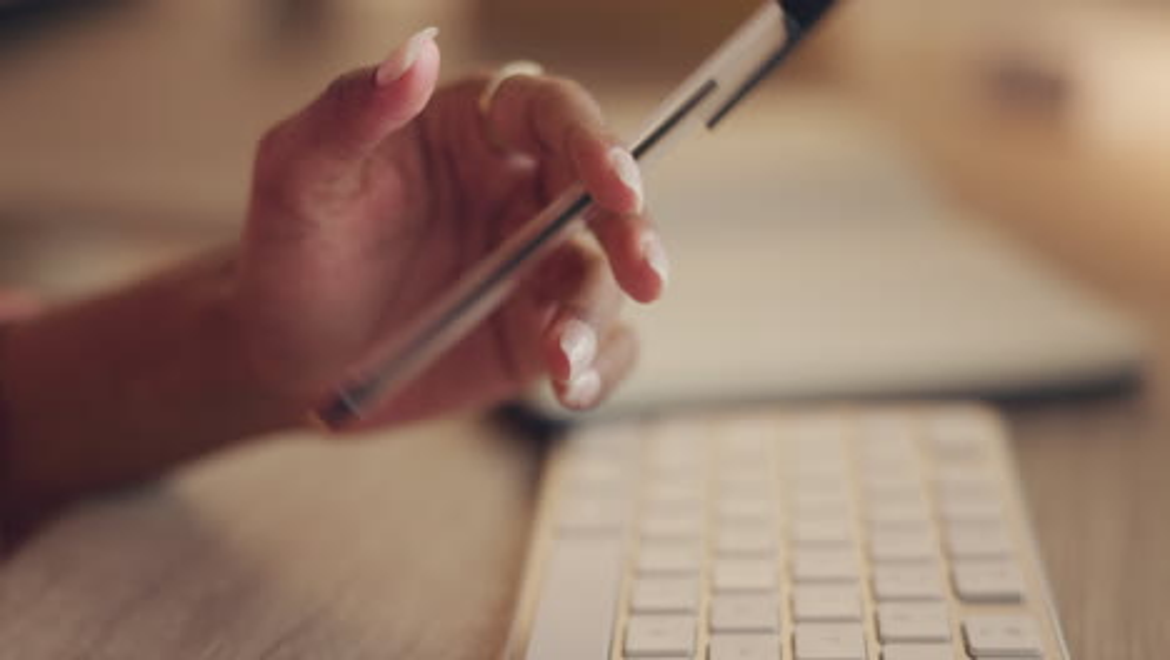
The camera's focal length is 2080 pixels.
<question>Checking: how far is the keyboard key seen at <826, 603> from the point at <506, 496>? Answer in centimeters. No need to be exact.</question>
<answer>Just about 11cm.</answer>
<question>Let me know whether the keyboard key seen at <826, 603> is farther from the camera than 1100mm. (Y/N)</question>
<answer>N</answer>
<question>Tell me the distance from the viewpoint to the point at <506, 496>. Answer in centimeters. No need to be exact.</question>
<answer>Depth: 54cm.</answer>
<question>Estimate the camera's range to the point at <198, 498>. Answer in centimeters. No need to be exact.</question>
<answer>Close to 54cm.</answer>
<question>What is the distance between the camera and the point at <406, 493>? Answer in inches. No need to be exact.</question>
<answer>I'd estimate 22in.</answer>
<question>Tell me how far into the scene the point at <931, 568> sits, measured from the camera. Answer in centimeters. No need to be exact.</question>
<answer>Estimated at 48cm.</answer>
